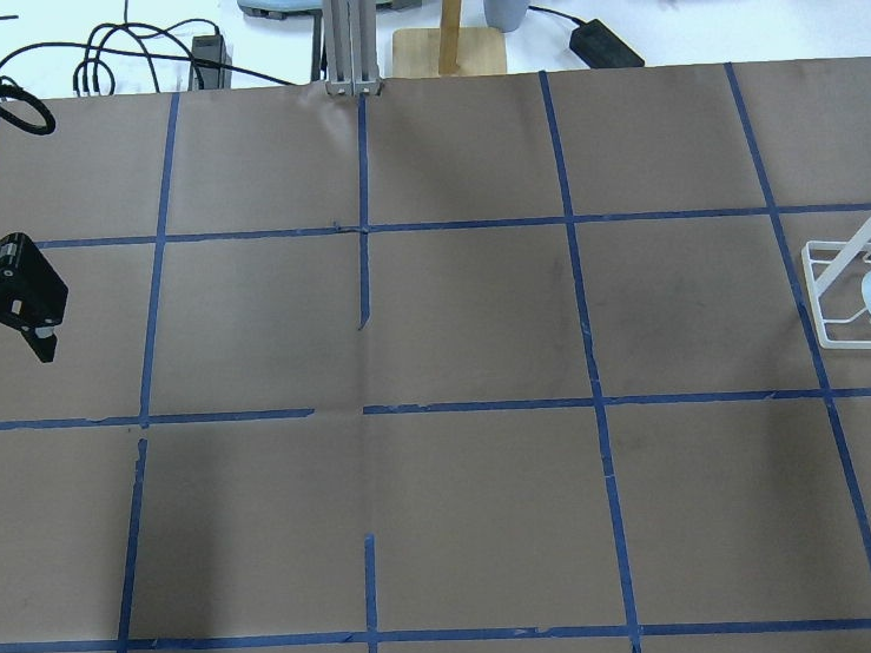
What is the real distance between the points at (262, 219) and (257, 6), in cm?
44.4
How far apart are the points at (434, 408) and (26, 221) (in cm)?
56.1
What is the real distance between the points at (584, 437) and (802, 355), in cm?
25.5
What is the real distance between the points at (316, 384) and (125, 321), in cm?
23.8
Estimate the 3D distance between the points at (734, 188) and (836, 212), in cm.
11.3
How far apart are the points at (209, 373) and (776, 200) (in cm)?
68.5
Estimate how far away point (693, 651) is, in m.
0.765
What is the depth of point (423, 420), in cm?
87.5
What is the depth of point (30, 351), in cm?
94.1
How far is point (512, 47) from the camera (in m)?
1.194
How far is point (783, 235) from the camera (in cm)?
94.5
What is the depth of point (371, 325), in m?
0.923
